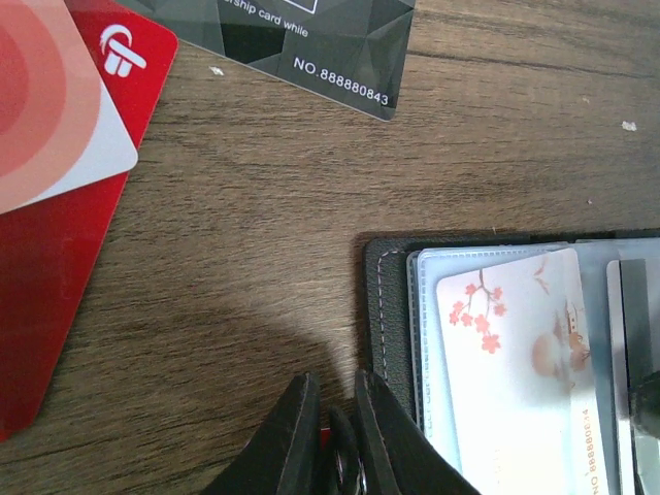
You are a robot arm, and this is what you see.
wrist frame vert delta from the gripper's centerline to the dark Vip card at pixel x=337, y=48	up 8 centimeters
